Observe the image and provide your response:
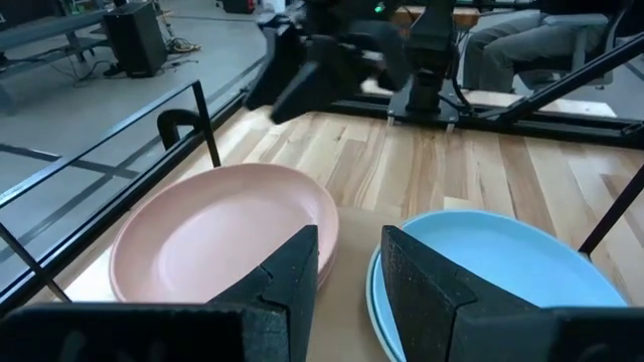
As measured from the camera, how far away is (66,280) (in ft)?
1.172

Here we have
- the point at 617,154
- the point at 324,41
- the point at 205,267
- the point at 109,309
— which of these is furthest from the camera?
the point at 617,154

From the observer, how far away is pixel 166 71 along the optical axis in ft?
11.000

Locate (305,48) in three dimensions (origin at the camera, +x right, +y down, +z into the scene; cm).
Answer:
(-1.9, -13.3, 32.0)

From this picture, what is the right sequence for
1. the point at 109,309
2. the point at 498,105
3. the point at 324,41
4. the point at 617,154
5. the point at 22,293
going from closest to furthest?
the point at 109,309, the point at 324,41, the point at 22,293, the point at 617,154, the point at 498,105

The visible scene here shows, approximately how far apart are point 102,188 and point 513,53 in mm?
2466

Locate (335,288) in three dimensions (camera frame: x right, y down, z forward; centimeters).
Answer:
(1.0, 9.4, 29.4)

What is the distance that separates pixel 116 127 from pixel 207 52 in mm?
4045

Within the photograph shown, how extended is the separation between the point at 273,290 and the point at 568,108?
786mm

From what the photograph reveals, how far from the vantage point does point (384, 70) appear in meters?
0.245

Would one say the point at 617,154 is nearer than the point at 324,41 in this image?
No

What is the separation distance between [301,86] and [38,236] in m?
1.972

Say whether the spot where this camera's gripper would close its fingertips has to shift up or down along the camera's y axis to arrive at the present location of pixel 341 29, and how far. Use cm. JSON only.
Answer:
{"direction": "up", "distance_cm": 15.1}

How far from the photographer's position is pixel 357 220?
0.360m

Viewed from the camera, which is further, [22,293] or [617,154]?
[617,154]

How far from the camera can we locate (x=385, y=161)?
528 millimetres

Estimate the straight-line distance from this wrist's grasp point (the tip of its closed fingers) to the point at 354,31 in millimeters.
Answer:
187

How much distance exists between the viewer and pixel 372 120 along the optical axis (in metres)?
0.639

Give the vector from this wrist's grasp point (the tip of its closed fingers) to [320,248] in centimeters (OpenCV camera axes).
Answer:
(-1.4, 3.7, 17.3)

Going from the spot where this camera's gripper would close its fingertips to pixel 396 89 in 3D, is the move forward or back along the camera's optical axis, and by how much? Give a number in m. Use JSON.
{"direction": "forward", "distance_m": 0.149}

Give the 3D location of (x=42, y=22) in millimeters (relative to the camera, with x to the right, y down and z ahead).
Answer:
(-2556, -1466, 2930)

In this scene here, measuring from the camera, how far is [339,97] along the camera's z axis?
290 mm

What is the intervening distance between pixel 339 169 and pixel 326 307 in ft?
0.875

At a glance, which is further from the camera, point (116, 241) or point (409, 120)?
point (409, 120)

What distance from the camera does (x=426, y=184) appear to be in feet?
1.570

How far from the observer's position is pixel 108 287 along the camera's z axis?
13.77 inches

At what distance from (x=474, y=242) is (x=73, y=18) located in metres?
4.066
